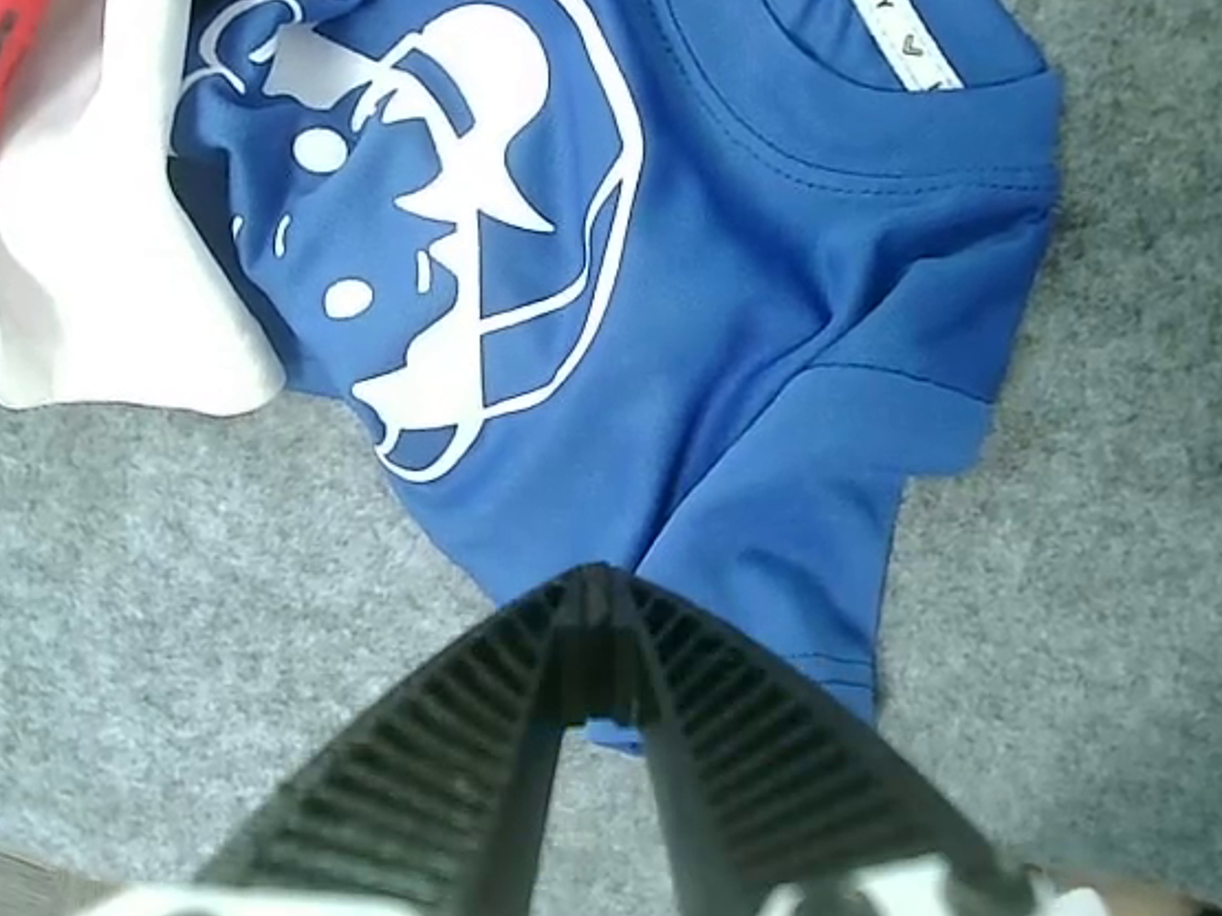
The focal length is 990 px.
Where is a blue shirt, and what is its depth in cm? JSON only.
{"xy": [782, 293], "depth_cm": 22.2}
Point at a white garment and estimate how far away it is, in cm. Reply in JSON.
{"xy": [97, 223], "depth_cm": 21.9}
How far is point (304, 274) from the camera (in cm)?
22.5
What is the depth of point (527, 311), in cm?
22.6
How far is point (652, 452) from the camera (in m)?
0.229
